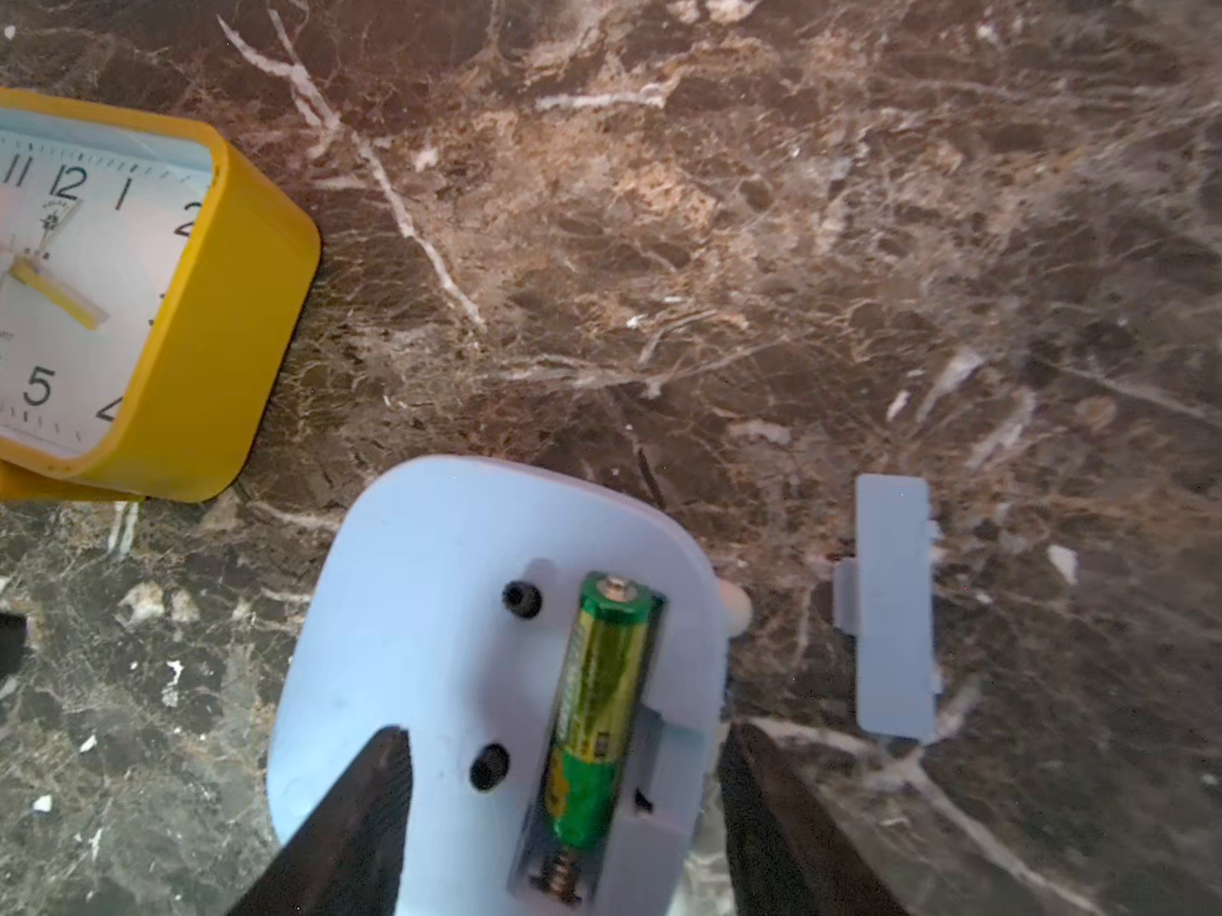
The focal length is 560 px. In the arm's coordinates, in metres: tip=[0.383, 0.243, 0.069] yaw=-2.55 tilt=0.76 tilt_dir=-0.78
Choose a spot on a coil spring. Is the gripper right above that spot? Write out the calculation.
Coil spring: at (562, 878)
Spot straight below the gripper: (567, 746)
Gap right in the picture ~ -0.002 m
Gap up in the picture ~ -0.021 m
Picture right, in the arm's axes = (cos(yaw), sin(yaw)) = (cos(-2.55), sin(-2.55)) = (-0.830, -0.558)
Picture up, in the arm's axes = (-sin(yaw), cos(yaw)) = (0.558, -0.830)
Move = gap right * picture right + gap up * picture up = -0.002 * (-0.830, -0.558) + (-0.021) * (0.558, -0.830) = (-0.010, 0.019) m
New position = tip + move = (0.383, 0.243) + (-0.010, 0.019) = (0.373, 0.262) m
Distance to move = sqrt((-0.010)**2 + 0.019**2) = 0.021 m
Lined up (within 0.02 m)? 0.021 >= 0.02, so no
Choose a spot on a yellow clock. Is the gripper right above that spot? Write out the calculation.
Yellow clock: at (27, 279)
Spot straight below the gripper: (567, 746)
Gap right in the picture ~ -0.164 m
Gap up in the picture ~ 0.105 m
Picture right, in the arm's axes = (cos(yaw), sin(yaw)) = (cos(-2.55), sin(-2.55)) = (-0.830, -0.558)
Picture up, in the arm's axes = (-sin(yaw), cos(yaw)) = (0.558, -0.830)
Move = gap right * picture right + gap up * picture up = -0.164 * (-0.830, -0.558) + 0.105 * (0.558, -0.830) = (0.195, 0.004) m
New position = tip + move = (0.383, 0.243) + (0.195, 0.004) = (0.578, 0.247) m
Distance to move = sqrt(0.195**2 + 0.004**2) = 0.195 m
Lined up (within 0.02 m)? 0.195 >= 0.02, so no
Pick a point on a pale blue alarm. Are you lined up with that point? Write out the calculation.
Pale blue alarm: at (427, 609)
Spot straight below the gripper: (567, 746)
Gap right in the picture ~ -0.028 m
Gap up in the picture ~ 0.020 m
Picture right, in the arm's axes = (cos(yaw), sin(yaw)) = (cos(-2.55), sin(-2.55)) = (-0.830, -0.558)
Picture up, in the arm's axes = (-sin(yaw), cos(yaw)) = (0.558, -0.830)
Move = gap right * picture right + gap up * picture up = -0.028 * (-0.830, -0.558) + 0.020 * (0.558, -0.830) = (0.034, -0.001) m
New position = tip + move = (0.383, 0.243) + (0.034, -0.001) = (0.417, 0.242) m
Distance to move = sqrt(0.034**2 + (-0.001)**2) = 0.034 m
Lined up (within 0.02 m)? 0.034 >= 0.02, so no
